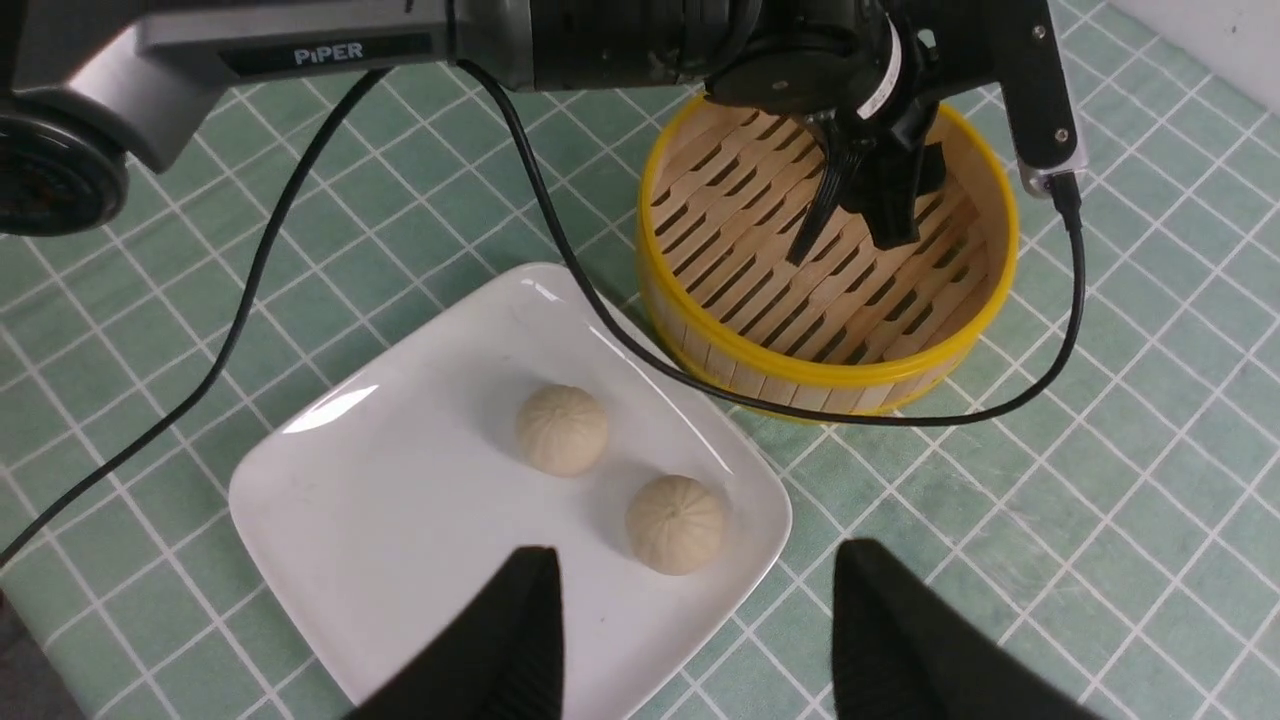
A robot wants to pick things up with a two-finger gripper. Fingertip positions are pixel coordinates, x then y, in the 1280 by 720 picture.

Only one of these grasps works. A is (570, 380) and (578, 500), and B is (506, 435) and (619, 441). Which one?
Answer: B

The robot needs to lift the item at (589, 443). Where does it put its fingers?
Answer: [[499, 447], [625, 431]]

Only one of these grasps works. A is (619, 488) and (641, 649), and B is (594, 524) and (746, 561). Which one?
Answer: B

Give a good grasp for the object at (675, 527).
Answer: [[607, 516], [739, 547]]

